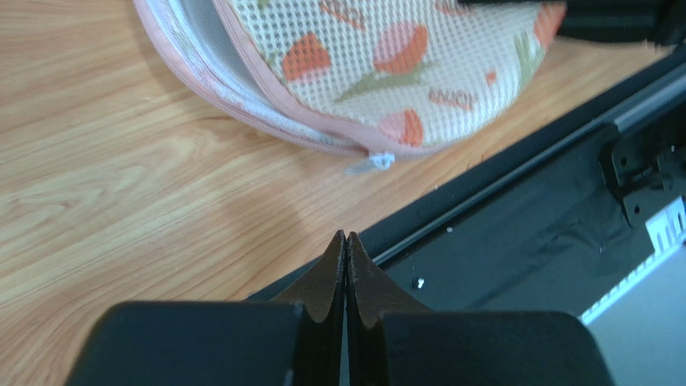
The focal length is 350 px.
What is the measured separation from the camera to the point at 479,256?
0.739 ft

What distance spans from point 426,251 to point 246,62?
0.15 m

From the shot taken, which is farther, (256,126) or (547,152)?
(547,152)

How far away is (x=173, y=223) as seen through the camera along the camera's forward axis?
0.17 m

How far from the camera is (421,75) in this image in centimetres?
15.2

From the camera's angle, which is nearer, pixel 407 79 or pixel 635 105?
pixel 407 79

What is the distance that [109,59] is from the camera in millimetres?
154

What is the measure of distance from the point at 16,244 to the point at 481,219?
0.796ft

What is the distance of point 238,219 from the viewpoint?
17.8cm

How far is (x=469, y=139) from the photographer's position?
0.22 m

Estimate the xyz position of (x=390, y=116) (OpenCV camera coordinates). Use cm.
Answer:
(1.8, -3.4, 14.9)

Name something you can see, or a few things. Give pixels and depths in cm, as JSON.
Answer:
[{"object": "laundry bag", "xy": [386, 65], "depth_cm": 15.0}]

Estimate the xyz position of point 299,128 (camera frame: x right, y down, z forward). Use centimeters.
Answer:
(-2.2, -3.1, 15.9)

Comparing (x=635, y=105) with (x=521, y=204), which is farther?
(x=635, y=105)

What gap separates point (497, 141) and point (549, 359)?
0.710 ft

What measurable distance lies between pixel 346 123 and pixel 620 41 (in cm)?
12.8

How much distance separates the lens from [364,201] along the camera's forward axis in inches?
7.86

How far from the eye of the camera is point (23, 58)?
0.14 m
